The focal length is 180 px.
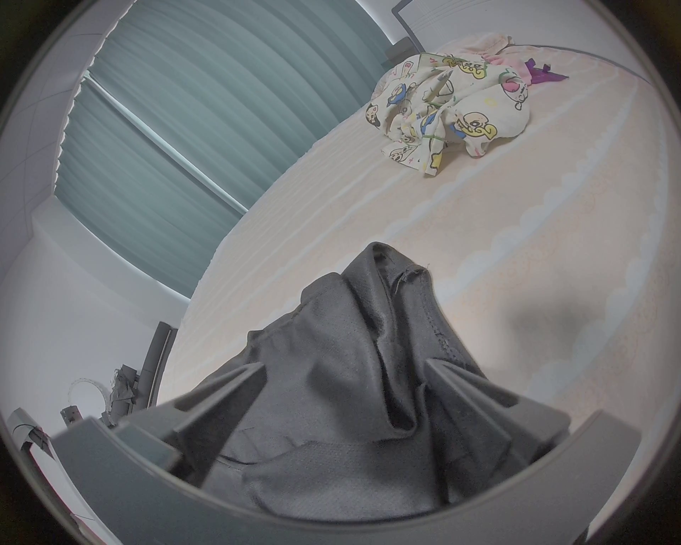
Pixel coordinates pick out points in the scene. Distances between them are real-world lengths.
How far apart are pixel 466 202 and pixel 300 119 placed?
4.846ft

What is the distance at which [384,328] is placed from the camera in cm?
10.0

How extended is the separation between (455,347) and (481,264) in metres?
0.054

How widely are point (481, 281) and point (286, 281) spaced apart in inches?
8.31

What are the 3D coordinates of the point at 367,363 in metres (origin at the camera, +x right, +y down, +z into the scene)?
(0.014, 0.047, 0.089)

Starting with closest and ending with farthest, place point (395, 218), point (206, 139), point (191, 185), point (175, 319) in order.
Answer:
point (395, 218) < point (206, 139) < point (191, 185) < point (175, 319)

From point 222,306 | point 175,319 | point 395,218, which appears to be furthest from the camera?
point 175,319

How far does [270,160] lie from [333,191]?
1.303 metres

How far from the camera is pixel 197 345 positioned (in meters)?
0.383

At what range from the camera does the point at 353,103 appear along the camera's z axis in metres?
1.061

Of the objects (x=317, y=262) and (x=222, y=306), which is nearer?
(x=317, y=262)

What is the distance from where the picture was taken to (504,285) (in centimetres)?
8.3

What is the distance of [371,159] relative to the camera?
0.287 metres

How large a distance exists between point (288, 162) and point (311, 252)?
1391mm

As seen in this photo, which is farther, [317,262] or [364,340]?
[317,262]

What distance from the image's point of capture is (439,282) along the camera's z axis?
11.2 cm

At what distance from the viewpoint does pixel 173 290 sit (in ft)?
6.163

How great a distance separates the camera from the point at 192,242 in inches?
61.71

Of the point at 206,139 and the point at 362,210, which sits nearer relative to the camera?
the point at 362,210

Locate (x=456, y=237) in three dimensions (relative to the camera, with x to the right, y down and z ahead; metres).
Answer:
(0.085, -0.026, 0.119)

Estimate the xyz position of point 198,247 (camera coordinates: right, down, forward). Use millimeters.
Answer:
(-1491, -262, 1624)

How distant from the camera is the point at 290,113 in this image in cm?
103.7

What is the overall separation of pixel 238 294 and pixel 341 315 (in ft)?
1.014
